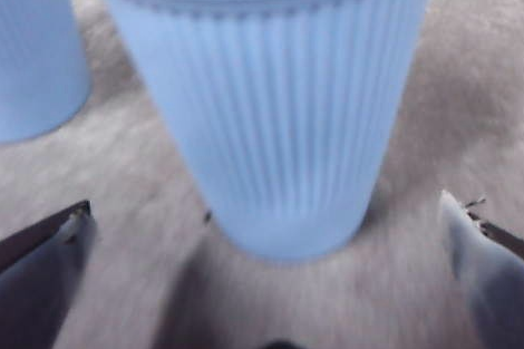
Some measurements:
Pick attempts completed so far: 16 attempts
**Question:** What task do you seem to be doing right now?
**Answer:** Reaching to grasp a cup

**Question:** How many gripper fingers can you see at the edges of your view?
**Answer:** Two

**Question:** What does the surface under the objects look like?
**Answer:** It is a soft-looking, greyish-beige surface, like a fuzzy cloth or carpet.

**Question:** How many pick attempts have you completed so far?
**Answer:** 16 attempts

